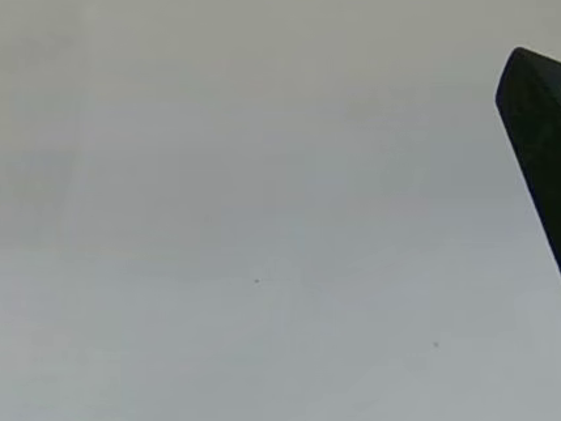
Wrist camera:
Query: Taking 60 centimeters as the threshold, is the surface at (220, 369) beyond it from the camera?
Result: Nope
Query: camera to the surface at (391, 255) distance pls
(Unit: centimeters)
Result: About 34.7 centimeters
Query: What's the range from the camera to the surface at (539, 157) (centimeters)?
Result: About 12.1 centimeters
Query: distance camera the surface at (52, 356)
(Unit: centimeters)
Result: About 28.7 centimeters
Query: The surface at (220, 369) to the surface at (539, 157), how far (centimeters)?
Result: About 19.2 centimeters
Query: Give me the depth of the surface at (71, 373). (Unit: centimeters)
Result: About 28.3 centimeters
